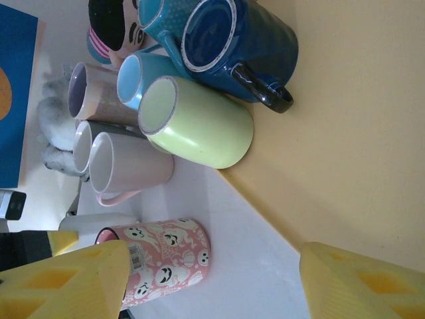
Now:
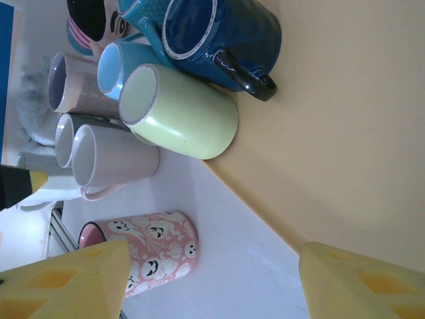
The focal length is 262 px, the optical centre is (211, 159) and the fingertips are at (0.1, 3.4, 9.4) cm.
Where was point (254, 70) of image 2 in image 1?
[270, 83]
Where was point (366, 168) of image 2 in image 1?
[384, 181]
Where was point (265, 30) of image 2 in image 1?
[282, 44]
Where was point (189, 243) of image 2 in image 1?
[202, 251]
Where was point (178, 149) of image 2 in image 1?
[193, 158]
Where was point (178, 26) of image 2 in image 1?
[198, 41]
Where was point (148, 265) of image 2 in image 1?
[162, 272]
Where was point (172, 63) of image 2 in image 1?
[190, 75]
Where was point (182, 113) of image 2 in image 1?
[199, 124]
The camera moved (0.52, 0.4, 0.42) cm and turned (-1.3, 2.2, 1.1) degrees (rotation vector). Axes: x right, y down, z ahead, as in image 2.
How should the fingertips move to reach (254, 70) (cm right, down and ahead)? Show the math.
Same point in image 1: (270, 83)
Lens distortion: small
With the camera's turn undone = (270, 83) rotated by (1.3, -2.2, -1.1) degrees = (258, 76)
Parallax in y = 76 - 70 = 6 px, too small to triangulate
Depth by eye ≈ 24.7 cm
Right of the camera = (x - centre x) × depth / focal length = (254 - 211) × 24.7 / 262 = 4.1 cm
Down from the camera = (y - centre y) × depth / focal length = (70 - 159) × 24.7 / 262 = -8.4 cm
Offset = (right, down, depth) - fingertips = (4.1, -8.4, 24.7) - (0.1, 3.4, 9.4) = (4.0, -11.8, 15.3) cm
Between the fingers? no
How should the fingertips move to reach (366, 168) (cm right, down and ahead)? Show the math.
Same point in image 1: (384, 181)
Lens distortion: small
With the camera's turn undone = (384, 181) rotated by (1.3, -2.2, -1.1) degrees = (370, 171)
Parallax in x = 370 - 366 = 4 px, too small to triangulate
Depth by eye ≈ 20.1 cm
Right of the camera ≈ 12.1 cm
Down from the camera ≈ 0.7 cm
Offset = (right, down, depth) - fingertips = (12.1, 0.7, 20.1) - (0.1, 3.4, 9.4) = (12.0, -2.7, 10.7) cm
Between the fingers? no
